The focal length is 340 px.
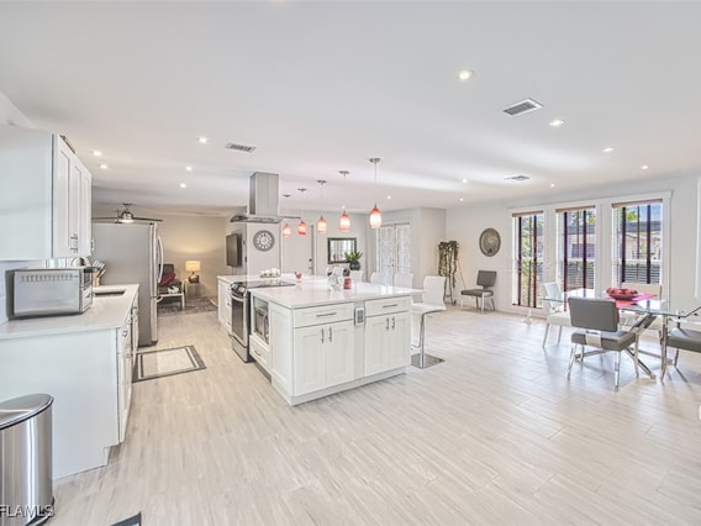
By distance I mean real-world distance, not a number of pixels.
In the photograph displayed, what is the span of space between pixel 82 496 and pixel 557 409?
11.8 ft

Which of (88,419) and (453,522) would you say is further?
(88,419)

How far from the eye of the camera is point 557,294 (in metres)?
5.07

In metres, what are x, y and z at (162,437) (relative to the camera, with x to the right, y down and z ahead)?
(-1.45, 1.36, 2.74)

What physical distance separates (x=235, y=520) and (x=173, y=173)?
4.65 meters

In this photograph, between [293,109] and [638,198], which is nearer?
[293,109]

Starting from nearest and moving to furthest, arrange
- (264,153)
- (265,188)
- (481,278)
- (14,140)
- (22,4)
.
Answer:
(22,4), (14,140), (264,153), (265,188), (481,278)

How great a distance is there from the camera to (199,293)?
10360 mm

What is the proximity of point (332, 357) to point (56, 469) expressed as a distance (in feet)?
6.79

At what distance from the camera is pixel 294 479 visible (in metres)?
2.22

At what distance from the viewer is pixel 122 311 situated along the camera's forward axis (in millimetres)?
2941

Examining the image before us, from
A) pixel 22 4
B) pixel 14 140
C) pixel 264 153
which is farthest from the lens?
pixel 264 153

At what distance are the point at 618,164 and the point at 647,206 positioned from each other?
76.8 inches

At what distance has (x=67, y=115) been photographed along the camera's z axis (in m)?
2.98

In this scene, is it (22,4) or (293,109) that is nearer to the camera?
(22,4)

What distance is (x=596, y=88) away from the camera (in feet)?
7.64

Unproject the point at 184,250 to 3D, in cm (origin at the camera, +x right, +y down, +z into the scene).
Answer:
(-479, -38, 1023)

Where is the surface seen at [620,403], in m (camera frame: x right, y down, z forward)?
(2.57, 1.33, 3.17)

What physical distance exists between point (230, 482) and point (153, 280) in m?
3.95

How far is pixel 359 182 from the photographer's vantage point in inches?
226

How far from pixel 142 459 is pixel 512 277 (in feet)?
24.6

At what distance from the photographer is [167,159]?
438cm

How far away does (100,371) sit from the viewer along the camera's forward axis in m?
2.40
